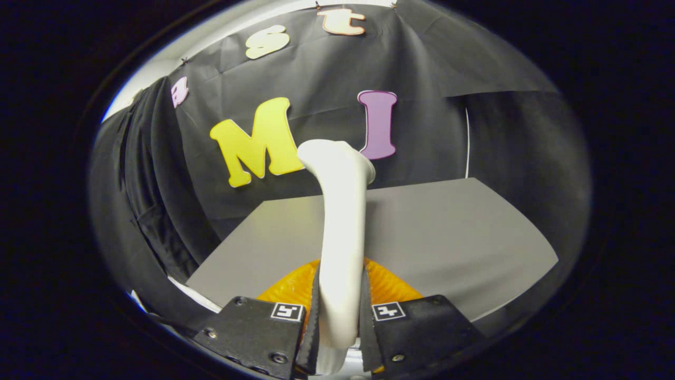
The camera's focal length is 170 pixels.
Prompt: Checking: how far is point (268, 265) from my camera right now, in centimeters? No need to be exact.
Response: 18 cm.

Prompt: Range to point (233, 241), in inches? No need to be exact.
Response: 9 in.

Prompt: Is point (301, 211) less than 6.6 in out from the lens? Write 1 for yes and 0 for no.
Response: 0

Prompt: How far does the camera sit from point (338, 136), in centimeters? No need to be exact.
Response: 56 cm.

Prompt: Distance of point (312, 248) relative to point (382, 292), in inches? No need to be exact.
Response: 5 in.

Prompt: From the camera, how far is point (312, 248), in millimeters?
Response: 206 mm.

